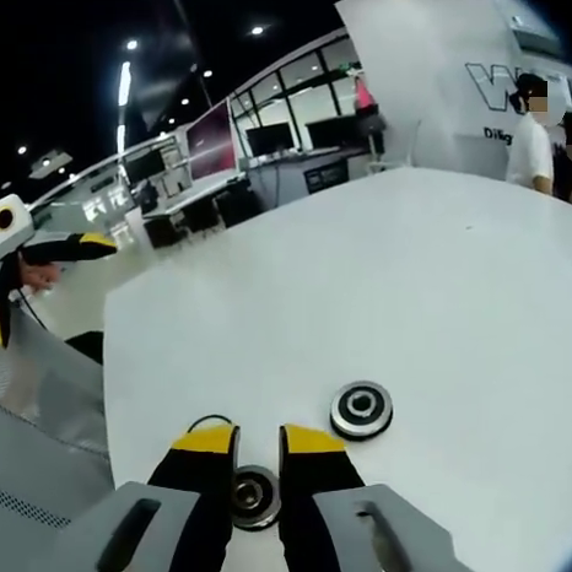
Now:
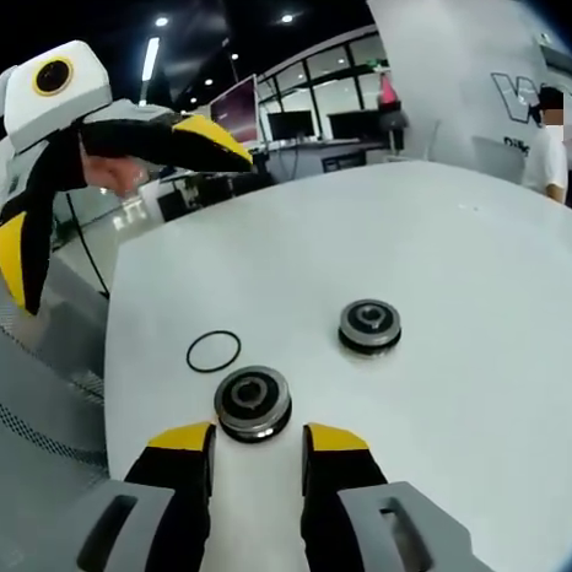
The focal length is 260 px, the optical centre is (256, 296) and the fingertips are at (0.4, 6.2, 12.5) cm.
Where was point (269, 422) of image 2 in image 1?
[266, 519]
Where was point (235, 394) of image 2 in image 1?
[235, 496]
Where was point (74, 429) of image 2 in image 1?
[83, 497]
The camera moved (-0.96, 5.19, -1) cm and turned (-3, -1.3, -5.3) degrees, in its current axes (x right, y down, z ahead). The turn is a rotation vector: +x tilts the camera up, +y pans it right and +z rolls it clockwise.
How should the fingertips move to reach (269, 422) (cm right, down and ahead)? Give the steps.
In image 1: (266, 519)
Lens distortion: too large to triangulate
Estimated depth ~ 11.8 cm
Right of the camera ~ 0.6 cm
Down from the camera ~ 6.2 cm
From the fingertips = (right, down, depth) - fingertips = (0.6, 6.2, 11.8) - (0.4, 6.2, 12.5) = (0.2, 0.0, -0.7) cm
Between the fingers? yes
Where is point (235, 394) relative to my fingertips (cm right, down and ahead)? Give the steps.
In image 1: (235, 496)
Lens distortion: too large to triangulate
Estimated depth ~ 13.2 cm
Right of the camera ~ -1.1 cm
Down from the camera ~ 5.3 cm
From the fingertips = (right, down, depth) - fingertips = (-1.1, 5.3, 13.2) - (0.4, 6.2, 12.5) = (-1.5, -0.9, 0.7) cm
Between the fingers? maybe
